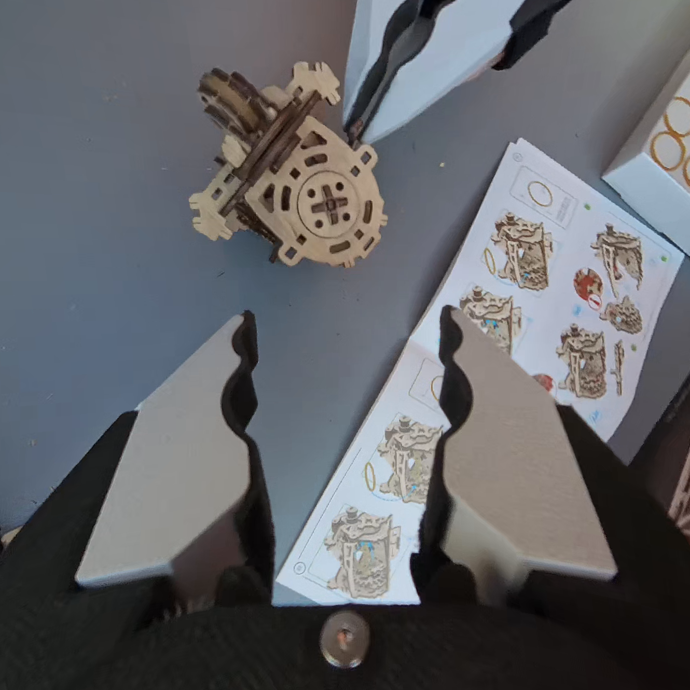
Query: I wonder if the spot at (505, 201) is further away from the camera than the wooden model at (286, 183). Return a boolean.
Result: True
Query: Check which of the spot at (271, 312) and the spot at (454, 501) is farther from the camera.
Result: Ranking the spot at (271, 312) and the spot at (454, 501) by depth, the farther comes out as the spot at (271, 312).
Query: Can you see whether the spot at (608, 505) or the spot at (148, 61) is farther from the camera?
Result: In this photo, of the spot at (608, 505) and the spot at (148, 61), the more distant one is the spot at (148, 61).
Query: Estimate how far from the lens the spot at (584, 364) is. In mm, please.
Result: The camera is separated from the spot at (584, 364) by 251 mm.
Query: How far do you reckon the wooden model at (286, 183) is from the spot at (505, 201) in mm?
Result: The 3D distance between the wooden model at (286, 183) and the spot at (505, 201) comes to 166 mm.
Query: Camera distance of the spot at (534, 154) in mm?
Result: Measured from the camera, the spot at (534, 154) is 270 mm away.
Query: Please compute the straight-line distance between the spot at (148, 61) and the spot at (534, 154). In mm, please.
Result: The spot at (534, 154) lies at a distance from the spot at (148, 61) of about 238 mm.
